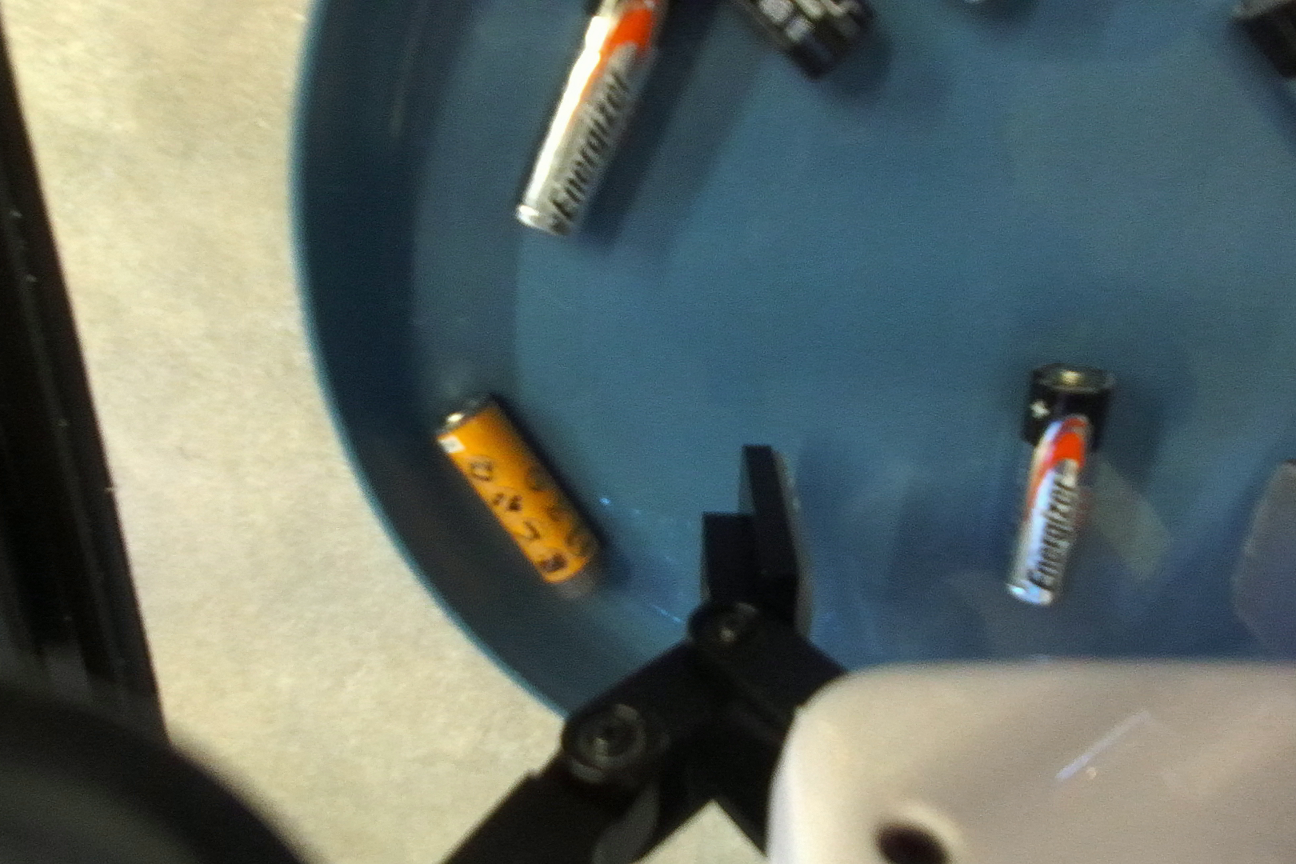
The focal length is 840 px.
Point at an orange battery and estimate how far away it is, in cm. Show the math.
Pixel: (523, 497)
Edge pixels: (459, 411), (579, 575)
Size in the image = √((579 − 459)² + (575 − 411)²) = 203 px
Physical size ≈ 4.4 cm
Distance from the camera = focal length × physical size / size in the image = 840 × 4.4 / 203 = 18.2 cm
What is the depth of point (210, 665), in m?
0.228
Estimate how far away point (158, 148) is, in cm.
16.6
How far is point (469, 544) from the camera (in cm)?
18.4
